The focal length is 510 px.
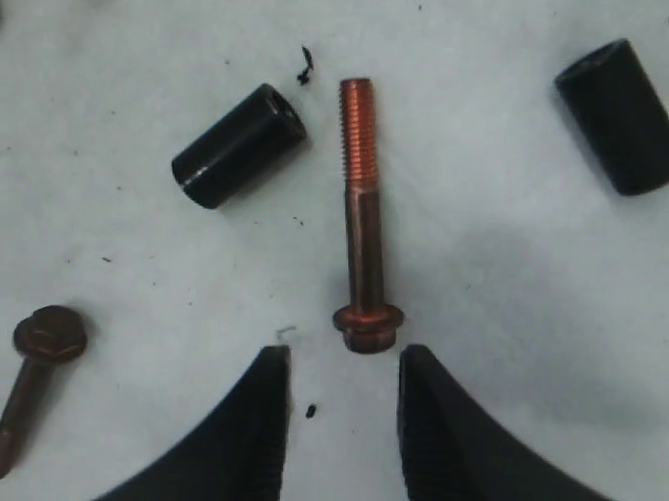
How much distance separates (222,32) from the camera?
0.15 m

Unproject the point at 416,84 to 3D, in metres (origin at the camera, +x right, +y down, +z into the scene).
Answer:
(0.021, -0.042, 0.147)

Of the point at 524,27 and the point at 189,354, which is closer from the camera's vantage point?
the point at 524,27

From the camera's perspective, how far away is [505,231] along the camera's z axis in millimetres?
155

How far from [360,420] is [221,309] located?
0.06m

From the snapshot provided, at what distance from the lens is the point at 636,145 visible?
130 millimetres

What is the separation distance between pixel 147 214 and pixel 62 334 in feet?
0.18

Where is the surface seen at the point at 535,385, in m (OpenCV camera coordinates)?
(0.063, 0.051, 0.168)

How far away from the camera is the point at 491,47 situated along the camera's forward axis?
141 mm

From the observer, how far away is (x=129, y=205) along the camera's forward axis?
17.4 cm

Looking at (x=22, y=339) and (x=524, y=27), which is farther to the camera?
(x=22, y=339)

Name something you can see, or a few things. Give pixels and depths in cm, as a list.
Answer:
- bolt (363, 239): 15.3 cm

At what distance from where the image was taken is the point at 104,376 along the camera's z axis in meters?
0.20

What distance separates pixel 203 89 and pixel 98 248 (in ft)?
0.23

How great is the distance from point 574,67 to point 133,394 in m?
0.19

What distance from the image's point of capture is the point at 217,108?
0.521 feet

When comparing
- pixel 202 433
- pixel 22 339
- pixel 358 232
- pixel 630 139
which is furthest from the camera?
pixel 22 339

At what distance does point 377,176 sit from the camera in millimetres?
156
